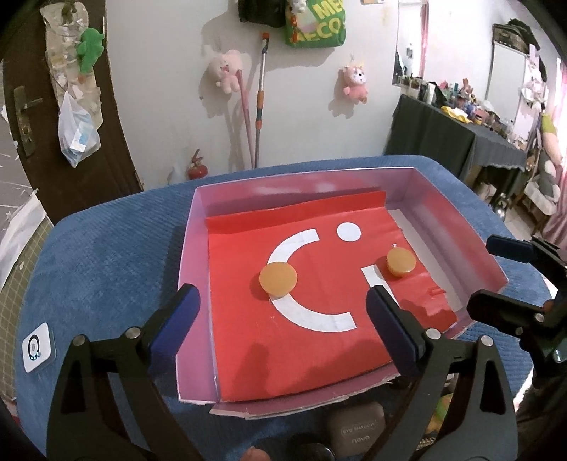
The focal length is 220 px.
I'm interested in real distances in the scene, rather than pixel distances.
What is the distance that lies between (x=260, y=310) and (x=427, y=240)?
249mm

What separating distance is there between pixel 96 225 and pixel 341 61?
1383mm

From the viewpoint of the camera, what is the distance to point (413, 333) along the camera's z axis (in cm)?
6.5

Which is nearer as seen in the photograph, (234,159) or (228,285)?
(228,285)

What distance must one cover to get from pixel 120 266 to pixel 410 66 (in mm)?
1811

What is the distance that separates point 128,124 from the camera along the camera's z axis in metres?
0.970

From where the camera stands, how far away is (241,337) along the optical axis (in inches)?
7.24

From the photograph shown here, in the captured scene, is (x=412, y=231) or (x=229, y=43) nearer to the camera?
(x=412, y=231)

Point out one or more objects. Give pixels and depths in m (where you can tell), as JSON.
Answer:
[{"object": "grey case", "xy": [354, 431]}, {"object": "pink box", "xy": [189, 249], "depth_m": 0.186}, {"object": "red liner", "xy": [301, 348], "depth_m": 0.177}]

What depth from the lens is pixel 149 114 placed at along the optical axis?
97.9cm

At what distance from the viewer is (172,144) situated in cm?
115.6

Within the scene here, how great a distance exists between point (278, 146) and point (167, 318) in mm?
1362

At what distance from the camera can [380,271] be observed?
0.235m

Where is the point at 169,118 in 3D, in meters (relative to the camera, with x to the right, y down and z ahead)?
(-0.650, -0.630, 1.040)

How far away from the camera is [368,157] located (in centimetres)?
44.3

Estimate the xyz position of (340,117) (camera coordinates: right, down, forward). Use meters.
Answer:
(0.381, -0.707, 1.258)

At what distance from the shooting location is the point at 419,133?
1.117 m

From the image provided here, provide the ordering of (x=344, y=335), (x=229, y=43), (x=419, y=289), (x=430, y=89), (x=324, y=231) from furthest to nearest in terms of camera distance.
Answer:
(x=430, y=89), (x=229, y=43), (x=324, y=231), (x=419, y=289), (x=344, y=335)
